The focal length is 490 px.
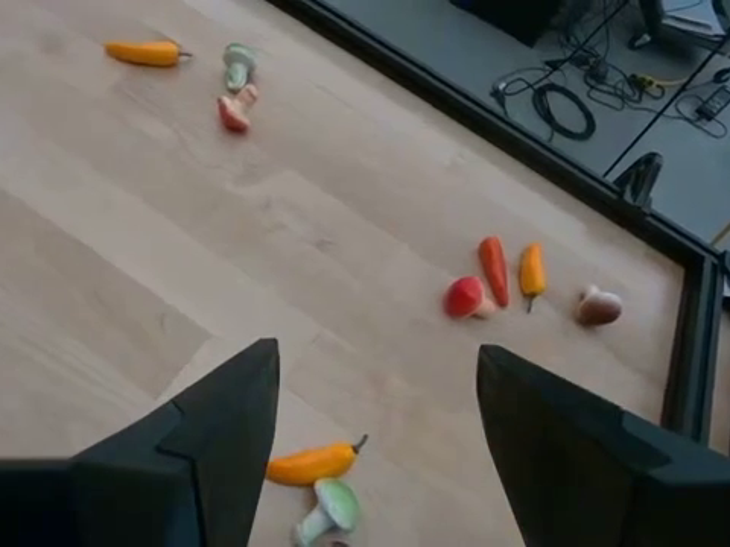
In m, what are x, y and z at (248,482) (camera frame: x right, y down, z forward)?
(-0.019, 0.035, 0.081)

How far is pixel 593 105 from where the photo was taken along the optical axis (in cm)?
218.0

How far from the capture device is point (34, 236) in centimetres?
28.2

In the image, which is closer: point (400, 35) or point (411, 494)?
point (411, 494)

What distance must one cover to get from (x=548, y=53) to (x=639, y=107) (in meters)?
0.475

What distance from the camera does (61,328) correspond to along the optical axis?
261 mm

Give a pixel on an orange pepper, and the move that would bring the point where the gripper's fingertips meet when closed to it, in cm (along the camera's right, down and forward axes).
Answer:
(311,461), offset (-3.3, 8.0, 14.8)

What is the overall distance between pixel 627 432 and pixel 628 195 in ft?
1.416

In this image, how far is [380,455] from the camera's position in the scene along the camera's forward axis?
282 mm

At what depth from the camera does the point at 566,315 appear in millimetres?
378

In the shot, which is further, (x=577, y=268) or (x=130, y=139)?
(x=577, y=268)

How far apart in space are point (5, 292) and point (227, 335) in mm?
124

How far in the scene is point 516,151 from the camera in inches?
17.90

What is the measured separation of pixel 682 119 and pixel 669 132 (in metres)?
0.176

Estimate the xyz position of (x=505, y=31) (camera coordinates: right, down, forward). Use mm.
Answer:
(640, -1109, 2288)

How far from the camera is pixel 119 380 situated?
0.257 metres

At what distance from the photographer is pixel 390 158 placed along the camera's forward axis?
1.339 feet

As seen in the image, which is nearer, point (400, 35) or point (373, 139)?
point (373, 139)
